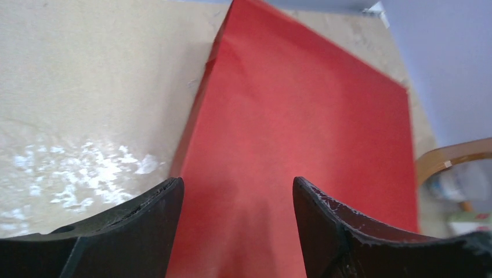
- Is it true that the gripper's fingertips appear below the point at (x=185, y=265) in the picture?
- No.
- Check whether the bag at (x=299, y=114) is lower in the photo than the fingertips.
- No.
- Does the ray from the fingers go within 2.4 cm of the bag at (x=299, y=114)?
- no
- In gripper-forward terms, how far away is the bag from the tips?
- Still 8.5 cm.
